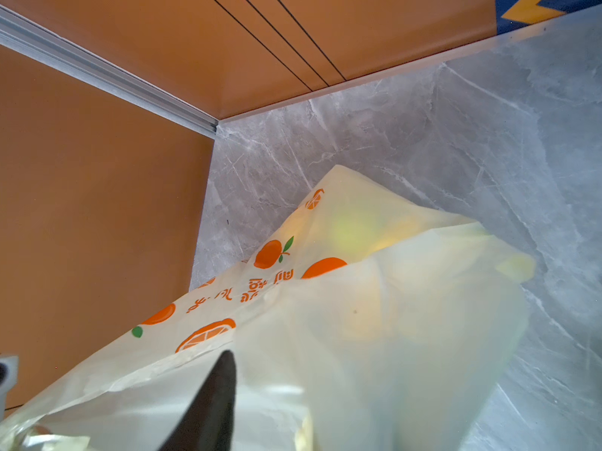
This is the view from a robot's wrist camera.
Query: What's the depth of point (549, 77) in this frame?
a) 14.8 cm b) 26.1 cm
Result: b)
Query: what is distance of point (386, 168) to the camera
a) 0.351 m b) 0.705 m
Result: a)
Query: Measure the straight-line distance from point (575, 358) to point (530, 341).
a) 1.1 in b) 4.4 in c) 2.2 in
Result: a)
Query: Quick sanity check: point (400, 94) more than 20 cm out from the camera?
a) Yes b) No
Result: a)
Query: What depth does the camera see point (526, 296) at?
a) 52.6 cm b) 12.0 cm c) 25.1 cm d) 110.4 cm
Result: c)
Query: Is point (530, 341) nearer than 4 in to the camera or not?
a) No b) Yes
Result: a)
